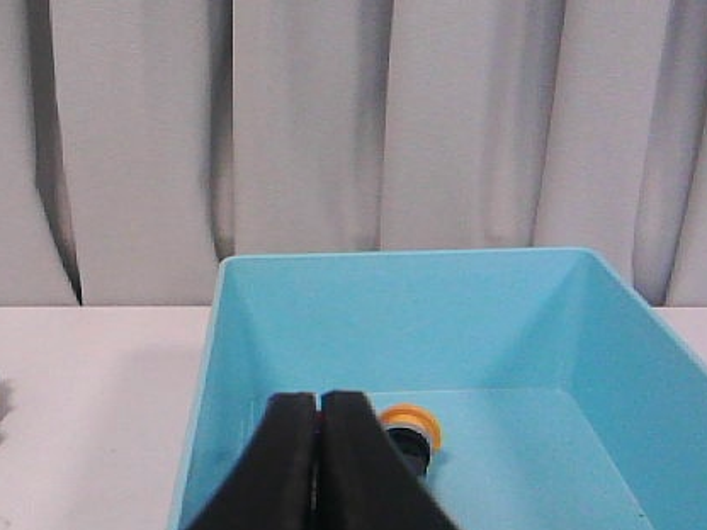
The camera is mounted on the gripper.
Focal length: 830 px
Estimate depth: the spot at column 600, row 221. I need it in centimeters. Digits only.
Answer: 65.6
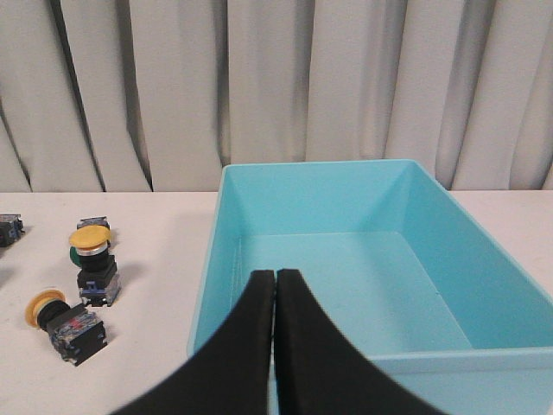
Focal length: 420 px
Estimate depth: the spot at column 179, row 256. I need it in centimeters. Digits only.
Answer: 53.2
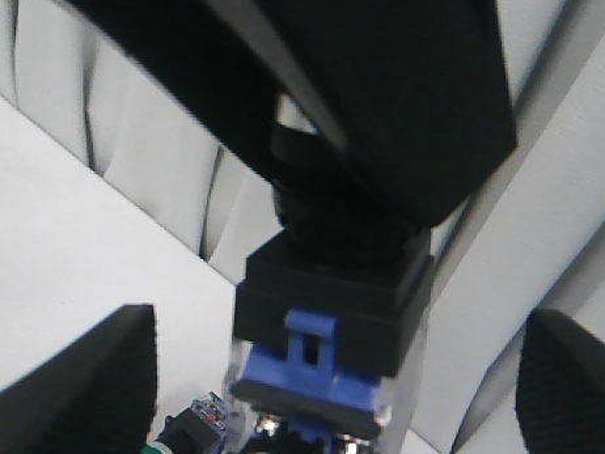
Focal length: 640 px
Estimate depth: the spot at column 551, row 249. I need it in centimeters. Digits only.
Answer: 42.0
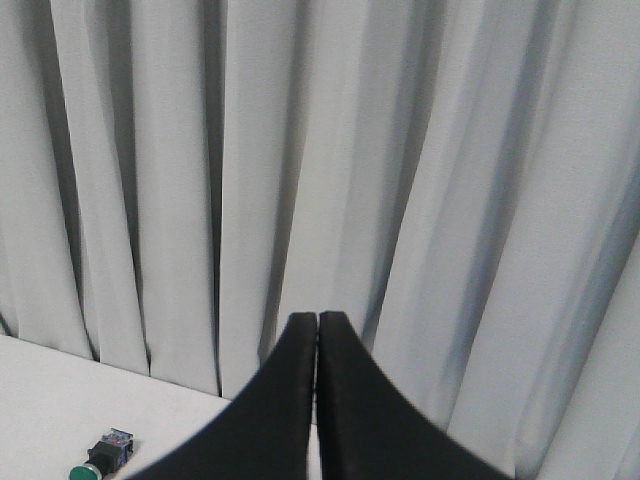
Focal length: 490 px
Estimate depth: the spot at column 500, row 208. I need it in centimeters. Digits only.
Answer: 54.0
